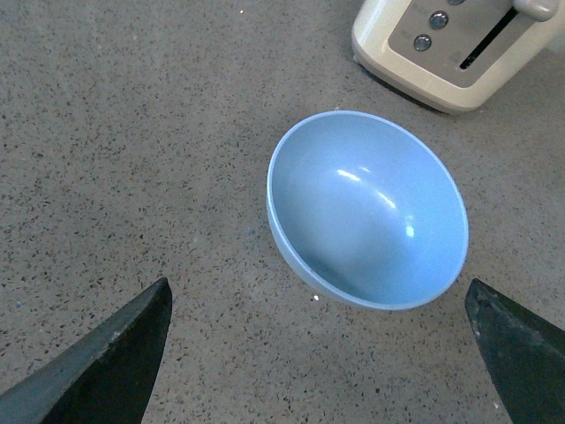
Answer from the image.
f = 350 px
**Question:** Distance of the blue bowl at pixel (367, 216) from the gripper fingertips? Reply in plain English.
**Answer:** Looks like 17.7 centimeters.

